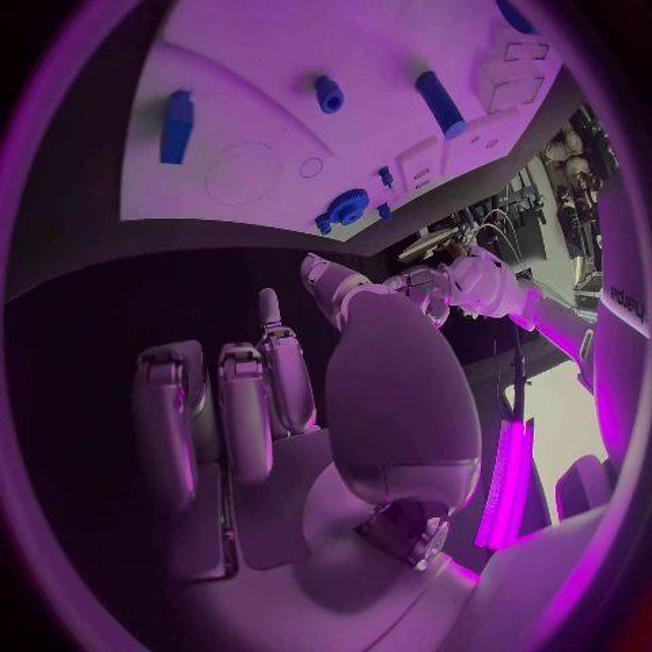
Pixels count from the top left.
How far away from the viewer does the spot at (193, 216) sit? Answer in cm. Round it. 13
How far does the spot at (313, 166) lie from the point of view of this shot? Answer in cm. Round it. 14
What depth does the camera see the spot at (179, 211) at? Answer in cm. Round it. 11
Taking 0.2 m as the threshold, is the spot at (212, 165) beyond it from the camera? No.
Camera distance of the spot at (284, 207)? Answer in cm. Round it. 19
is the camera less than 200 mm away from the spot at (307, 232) No.
